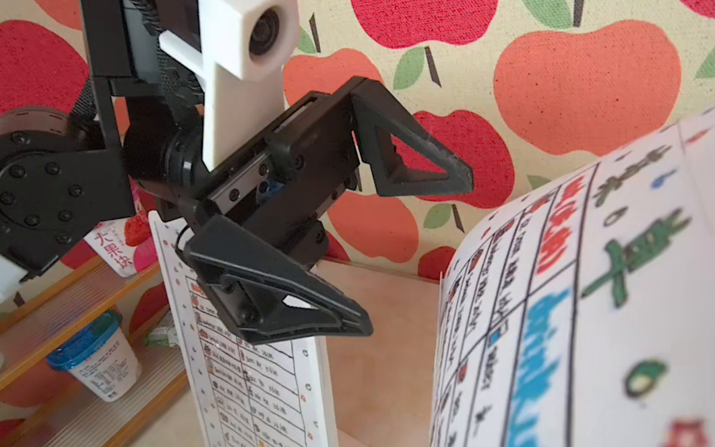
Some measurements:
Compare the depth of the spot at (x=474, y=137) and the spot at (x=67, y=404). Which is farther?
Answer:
The spot at (x=67, y=404) sits farther back.
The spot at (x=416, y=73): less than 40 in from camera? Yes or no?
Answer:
yes
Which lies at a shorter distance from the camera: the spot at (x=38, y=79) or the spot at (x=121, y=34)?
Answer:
That would be the spot at (x=121, y=34).
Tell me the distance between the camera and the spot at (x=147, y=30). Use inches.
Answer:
The camera is 8.5 in from the spot at (x=147, y=30).
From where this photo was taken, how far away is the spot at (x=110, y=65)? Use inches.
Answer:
Somewhere near 9.2 in.
